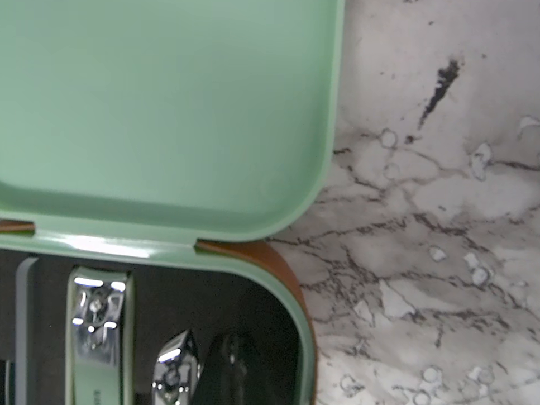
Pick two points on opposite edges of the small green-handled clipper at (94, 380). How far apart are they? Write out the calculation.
True size ≈ 1.8 cm
Opposite edges: (66, 380), (131, 380)
Apparent size = 131 − 66 = 65 px
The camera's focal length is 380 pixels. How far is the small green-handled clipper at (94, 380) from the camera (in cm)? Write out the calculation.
Distance = focal length × true size / apparent size = 380 × 1.8 / 65 = 10.5 cm
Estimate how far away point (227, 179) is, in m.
0.100
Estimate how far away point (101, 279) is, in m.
0.100
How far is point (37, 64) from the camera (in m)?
0.095
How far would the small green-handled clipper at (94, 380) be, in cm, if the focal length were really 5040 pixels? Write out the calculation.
Distance = focal length × true size / apparent size = 5040 × 1.8 / 65 = 139.6 cm
